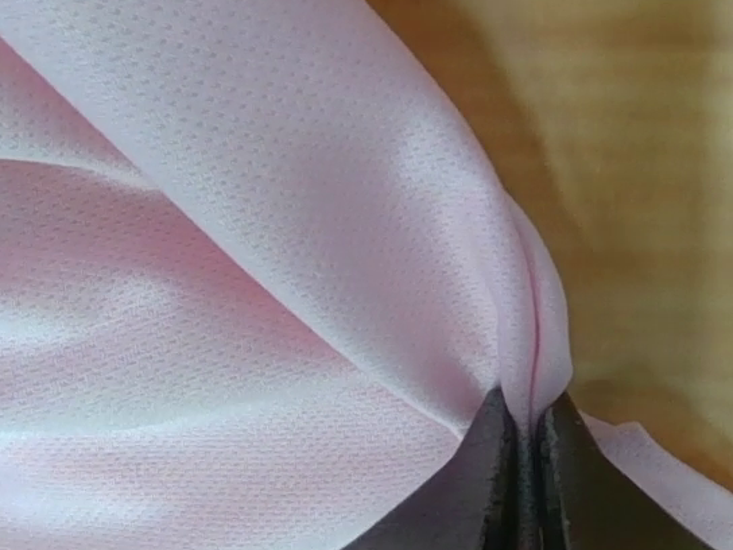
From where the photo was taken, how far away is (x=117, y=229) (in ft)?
0.492

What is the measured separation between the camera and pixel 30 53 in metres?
0.135

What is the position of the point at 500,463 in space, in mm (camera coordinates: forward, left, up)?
(106, -17, -23)

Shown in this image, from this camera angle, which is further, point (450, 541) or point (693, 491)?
point (693, 491)

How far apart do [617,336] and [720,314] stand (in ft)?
0.056

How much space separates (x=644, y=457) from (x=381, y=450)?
1.82 inches

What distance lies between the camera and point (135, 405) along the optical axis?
15.8cm

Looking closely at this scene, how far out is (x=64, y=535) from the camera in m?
0.186

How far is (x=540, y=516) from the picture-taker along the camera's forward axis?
0.088m

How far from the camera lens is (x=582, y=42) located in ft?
0.398

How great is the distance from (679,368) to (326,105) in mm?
71

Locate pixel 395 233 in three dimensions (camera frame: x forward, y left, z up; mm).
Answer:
(135, -5, 6)

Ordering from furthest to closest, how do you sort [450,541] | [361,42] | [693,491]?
[693,491]
[361,42]
[450,541]

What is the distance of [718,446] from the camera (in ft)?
0.472

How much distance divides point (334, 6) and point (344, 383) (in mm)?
62

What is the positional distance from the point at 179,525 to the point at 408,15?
10.7 centimetres

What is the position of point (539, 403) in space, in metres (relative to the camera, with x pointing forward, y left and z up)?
(0.131, -0.027, -0.020)

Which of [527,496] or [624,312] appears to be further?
[624,312]

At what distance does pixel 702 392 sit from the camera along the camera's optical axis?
140 mm

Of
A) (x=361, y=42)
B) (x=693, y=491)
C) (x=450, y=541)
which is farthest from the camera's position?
(x=693, y=491)

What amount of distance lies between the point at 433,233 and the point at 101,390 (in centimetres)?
6.5

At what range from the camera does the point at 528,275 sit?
12.9cm

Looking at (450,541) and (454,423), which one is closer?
(450,541)
